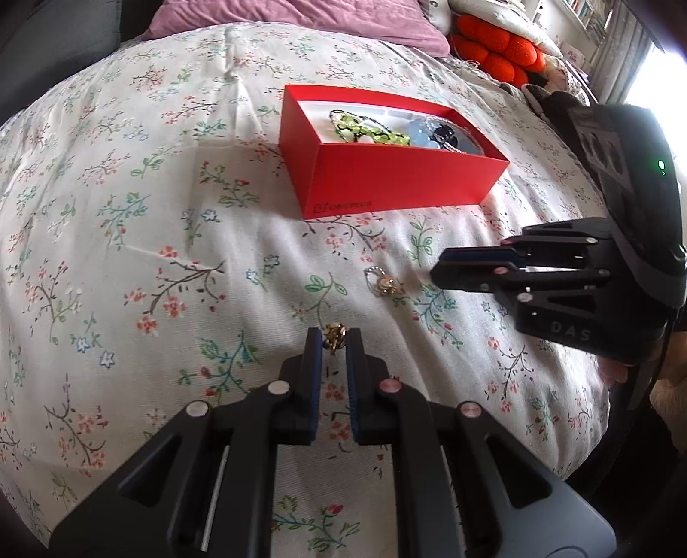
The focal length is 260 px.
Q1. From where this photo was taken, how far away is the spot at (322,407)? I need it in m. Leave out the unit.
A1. 0.114

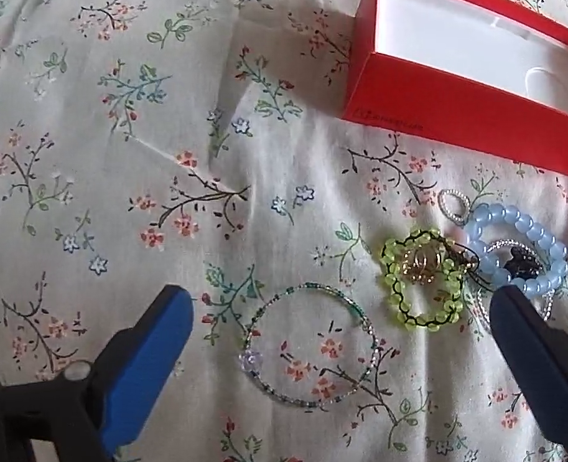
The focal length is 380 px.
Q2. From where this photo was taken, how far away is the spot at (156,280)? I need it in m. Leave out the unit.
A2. 0.176

